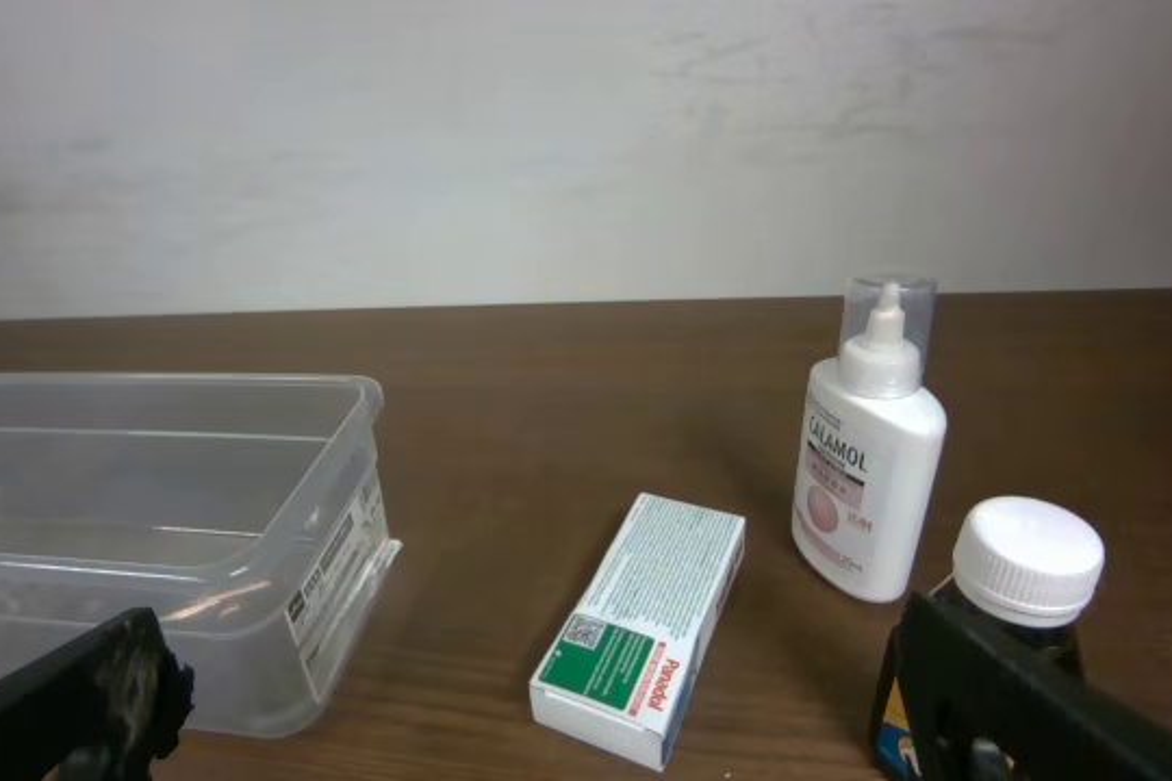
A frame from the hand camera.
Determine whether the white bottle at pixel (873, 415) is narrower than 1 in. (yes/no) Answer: no
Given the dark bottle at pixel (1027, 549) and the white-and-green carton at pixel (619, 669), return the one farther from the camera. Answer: The white-and-green carton is deeper.
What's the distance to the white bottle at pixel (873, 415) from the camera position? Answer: It's about 26.6 cm away.
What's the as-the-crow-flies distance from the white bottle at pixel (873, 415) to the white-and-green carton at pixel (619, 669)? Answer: My estimate is 13.6 cm.
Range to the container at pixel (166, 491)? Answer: Its depth is about 39.1 cm.
